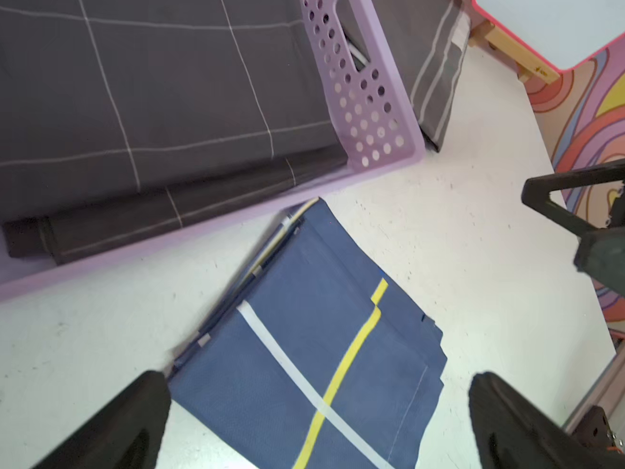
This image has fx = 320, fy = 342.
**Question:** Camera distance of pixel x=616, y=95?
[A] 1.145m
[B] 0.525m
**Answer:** [B] 0.525m

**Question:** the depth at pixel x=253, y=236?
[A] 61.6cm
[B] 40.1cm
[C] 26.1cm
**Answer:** [C] 26.1cm

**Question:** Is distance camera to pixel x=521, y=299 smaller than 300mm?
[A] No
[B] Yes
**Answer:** [A] No

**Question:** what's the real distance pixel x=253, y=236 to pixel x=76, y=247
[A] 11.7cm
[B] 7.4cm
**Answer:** [A] 11.7cm

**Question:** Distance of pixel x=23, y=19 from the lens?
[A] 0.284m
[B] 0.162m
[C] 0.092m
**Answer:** [B] 0.162m

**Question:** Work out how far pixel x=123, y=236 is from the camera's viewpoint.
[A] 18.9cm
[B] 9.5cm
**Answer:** [A] 18.9cm

